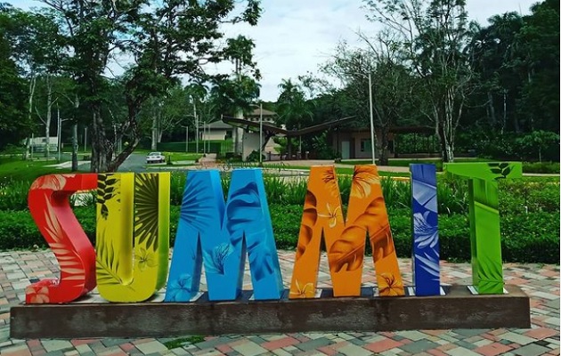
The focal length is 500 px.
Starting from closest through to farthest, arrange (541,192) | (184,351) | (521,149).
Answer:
(184,351), (541,192), (521,149)

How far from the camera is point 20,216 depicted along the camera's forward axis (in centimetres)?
933

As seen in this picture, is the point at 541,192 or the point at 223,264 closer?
the point at 223,264

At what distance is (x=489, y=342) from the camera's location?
371cm

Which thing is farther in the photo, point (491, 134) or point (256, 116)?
point (256, 116)

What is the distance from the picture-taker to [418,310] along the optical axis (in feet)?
13.2

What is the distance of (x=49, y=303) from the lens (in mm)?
4129

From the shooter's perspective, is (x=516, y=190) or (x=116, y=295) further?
(x=516, y=190)

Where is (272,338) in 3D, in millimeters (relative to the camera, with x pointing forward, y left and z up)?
(3916, 66, -1258)

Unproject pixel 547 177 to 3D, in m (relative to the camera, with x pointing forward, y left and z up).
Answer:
(18.92, -10.08, 0.02)

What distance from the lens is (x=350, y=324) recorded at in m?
4.02

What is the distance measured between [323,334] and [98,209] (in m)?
2.11

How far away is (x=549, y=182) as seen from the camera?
1423 cm

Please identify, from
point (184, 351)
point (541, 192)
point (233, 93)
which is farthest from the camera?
point (233, 93)

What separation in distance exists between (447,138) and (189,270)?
1196 inches

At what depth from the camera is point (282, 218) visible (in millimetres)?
8992

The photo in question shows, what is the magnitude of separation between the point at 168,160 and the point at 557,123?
3119 centimetres

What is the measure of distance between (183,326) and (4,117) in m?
27.0

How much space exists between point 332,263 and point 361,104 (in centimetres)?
3252

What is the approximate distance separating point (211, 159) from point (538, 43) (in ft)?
95.7

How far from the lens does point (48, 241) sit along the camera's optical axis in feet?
13.5

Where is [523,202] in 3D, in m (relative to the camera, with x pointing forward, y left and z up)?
(9.19, -4.45, -0.45)

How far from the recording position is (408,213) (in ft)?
29.7
